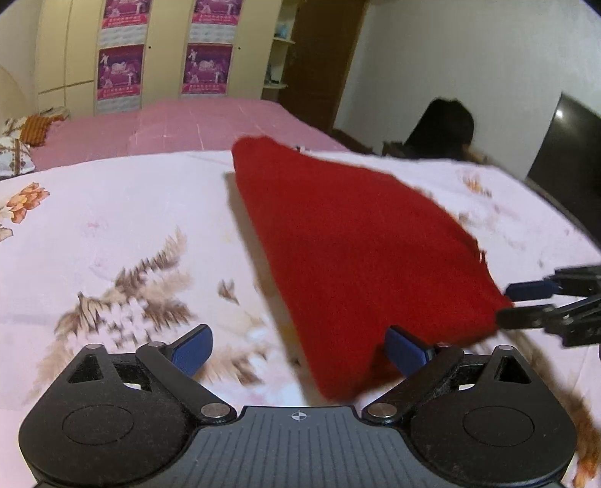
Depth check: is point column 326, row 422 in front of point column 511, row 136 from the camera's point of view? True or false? true
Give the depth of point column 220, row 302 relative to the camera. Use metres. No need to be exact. 0.2 m
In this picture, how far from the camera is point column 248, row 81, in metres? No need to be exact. 2.2 m
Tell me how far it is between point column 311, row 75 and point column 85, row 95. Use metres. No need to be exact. 2.3 m
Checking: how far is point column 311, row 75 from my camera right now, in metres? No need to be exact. 2.9 m
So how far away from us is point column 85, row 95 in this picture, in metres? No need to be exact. 1.6 m
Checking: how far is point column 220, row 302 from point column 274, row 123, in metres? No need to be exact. 1.4 m
